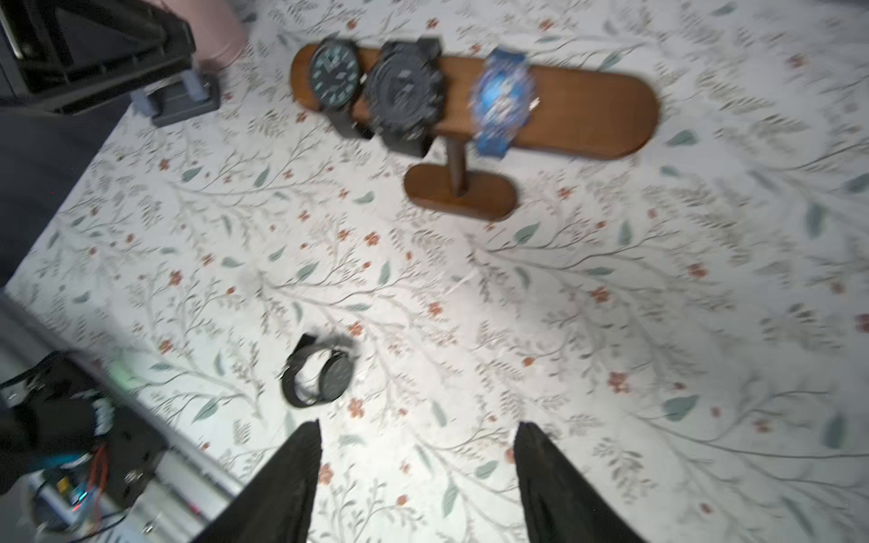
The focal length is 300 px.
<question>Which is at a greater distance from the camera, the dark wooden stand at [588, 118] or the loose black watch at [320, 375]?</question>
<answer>loose black watch</answer>
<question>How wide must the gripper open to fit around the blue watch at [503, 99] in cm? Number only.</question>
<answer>3.8</answer>
